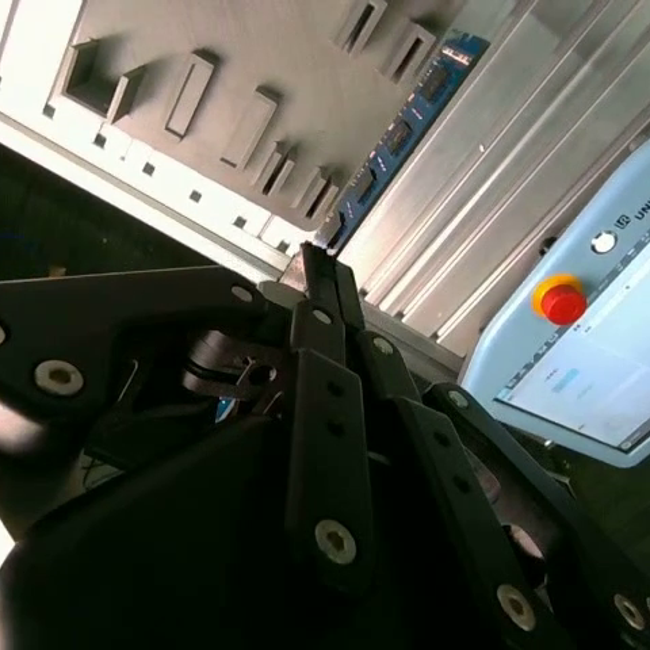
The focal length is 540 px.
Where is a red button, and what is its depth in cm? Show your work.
Location: (562, 304)
Edges: (548, 289), (578, 319)
Size in the image = sqrt((578 - 548)^2 + (319 - 289)^2) = 42 px
Real size ≈ 3.0 cm
Depth = focal length * real size / size in the image = 540 * 3.0 / 42 = 38.6 cm
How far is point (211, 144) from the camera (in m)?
0.384
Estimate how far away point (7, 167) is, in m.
1.200
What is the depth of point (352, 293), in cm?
14.8
